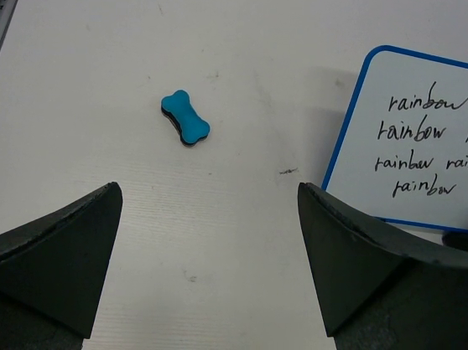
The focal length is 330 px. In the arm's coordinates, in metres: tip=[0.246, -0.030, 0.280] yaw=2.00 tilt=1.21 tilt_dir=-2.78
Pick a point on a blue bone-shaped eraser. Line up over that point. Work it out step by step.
Blue bone-shaped eraser: at (184, 118)
Where the gripper would land: (177, 234)
Error right in the picture ≈ 0.001 m
Error up in the picture ≈ 0.144 m
Picture right, in the arm's axes = (cos(yaw), sin(yaw)) = (cos(2.00), sin(2.00)) = (-0.416, 0.909)
Picture up, in the arm's axes = (-sin(yaw), cos(yaw)) = (-0.909, -0.416)
Move = error right × picture right + error up × picture up = 0.001 × (-0.416, 0.909) + 0.144 × (-0.909, -0.416) = (-0.131, -0.059) m
Goal = tip + move = (0.246, -0.030) + (-0.131, -0.059) = (0.115, -0.089) m
Length of the move = √((-0.131)² + (-0.059)²) = 0.144 m
Lined up already (within 0.02 m)? 0.144 ≥ 0.02, so no
